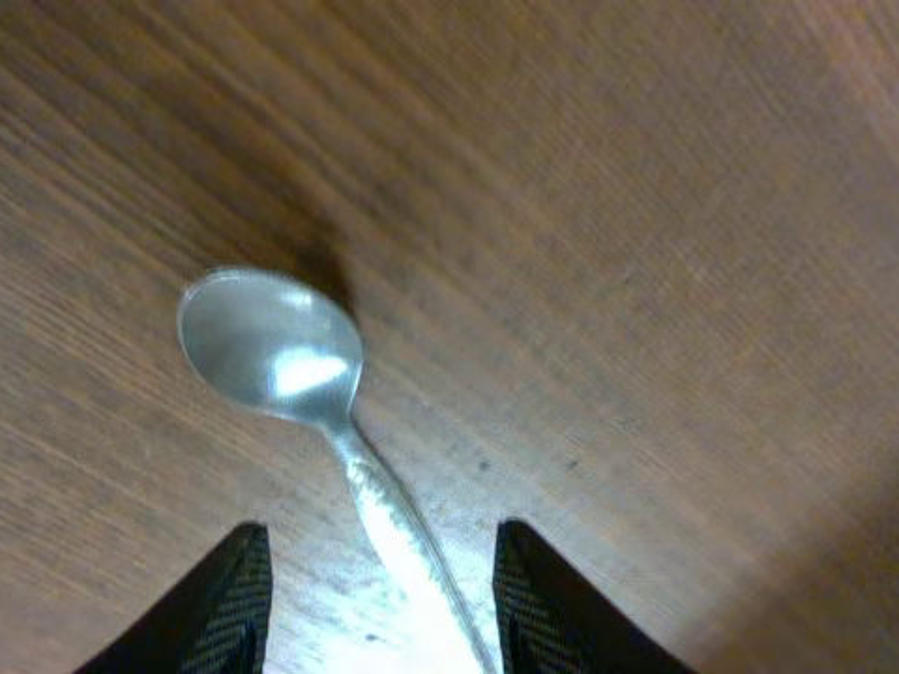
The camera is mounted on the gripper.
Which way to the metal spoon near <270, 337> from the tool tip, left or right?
For the metal spoon near <270, 337>, it's left.
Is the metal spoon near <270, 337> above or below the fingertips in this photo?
In the photo, the metal spoon near <270, 337> is above the fingertips.
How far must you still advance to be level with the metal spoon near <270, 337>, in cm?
3.1 cm or so.
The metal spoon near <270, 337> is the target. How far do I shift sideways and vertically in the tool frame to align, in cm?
The gripper should go 2.1 cm left and 2.3 cm up.
